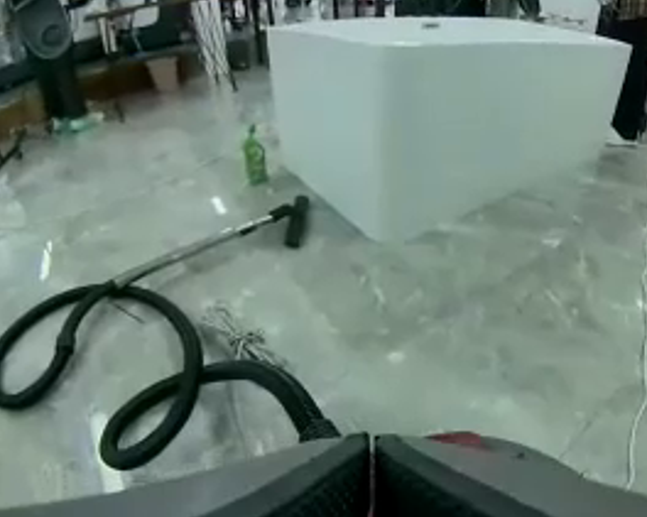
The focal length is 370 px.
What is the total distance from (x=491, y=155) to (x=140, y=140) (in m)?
1.957

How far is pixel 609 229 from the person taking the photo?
42.70 inches

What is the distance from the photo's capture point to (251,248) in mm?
1171

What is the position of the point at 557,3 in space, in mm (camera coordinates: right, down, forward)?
(3308, -3771, 4114)

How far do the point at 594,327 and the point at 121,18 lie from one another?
4237 millimetres

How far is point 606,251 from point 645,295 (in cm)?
21.1

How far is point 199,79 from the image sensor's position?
331.4 centimetres

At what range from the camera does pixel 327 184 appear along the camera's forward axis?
1.298m

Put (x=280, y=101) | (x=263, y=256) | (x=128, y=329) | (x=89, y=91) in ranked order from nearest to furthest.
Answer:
(x=128, y=329) < (x=263, y=256) < (x=280, y=101) < (x=89, y=91)

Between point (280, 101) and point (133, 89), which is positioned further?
point (133, 89)

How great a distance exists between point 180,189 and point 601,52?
6.000ft

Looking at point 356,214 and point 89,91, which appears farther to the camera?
point 89,91

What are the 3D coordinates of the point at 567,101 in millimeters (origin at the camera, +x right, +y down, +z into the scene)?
(902, -598, 1149)

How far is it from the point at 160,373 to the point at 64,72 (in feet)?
8.910

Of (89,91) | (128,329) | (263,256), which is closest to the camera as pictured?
(128,329)

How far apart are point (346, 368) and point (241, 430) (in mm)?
257

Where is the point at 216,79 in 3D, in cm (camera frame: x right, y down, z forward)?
(-100.6, -163.1, 320.3)

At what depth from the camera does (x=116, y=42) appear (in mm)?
3094

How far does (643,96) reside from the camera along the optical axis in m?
1.425

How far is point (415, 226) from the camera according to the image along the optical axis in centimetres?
112.4

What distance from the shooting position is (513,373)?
2.397 ft

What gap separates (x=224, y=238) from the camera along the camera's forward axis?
44.99 inches

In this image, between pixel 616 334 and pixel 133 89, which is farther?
pixel 133 89
